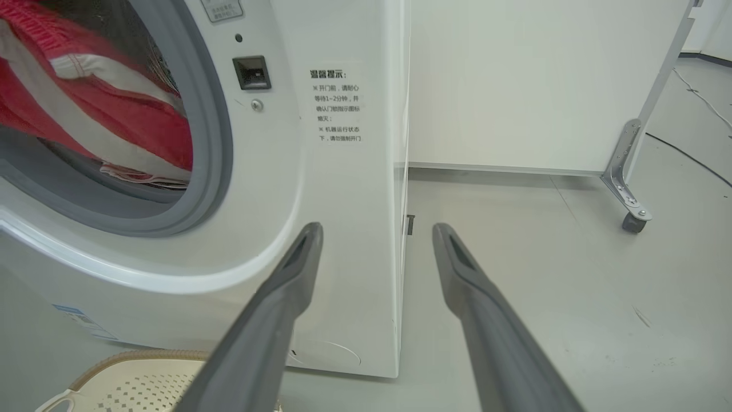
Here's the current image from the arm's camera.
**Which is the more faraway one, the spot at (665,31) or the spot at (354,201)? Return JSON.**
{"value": "spot at (665,31)"}

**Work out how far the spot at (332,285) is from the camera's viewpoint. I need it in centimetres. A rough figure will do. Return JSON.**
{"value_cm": 28}

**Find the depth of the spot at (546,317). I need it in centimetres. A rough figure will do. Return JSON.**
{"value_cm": 52}

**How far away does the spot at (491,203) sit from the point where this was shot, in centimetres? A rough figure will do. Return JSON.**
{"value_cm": 79}

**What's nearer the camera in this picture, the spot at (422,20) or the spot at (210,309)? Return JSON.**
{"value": "spot at (210,309)"}

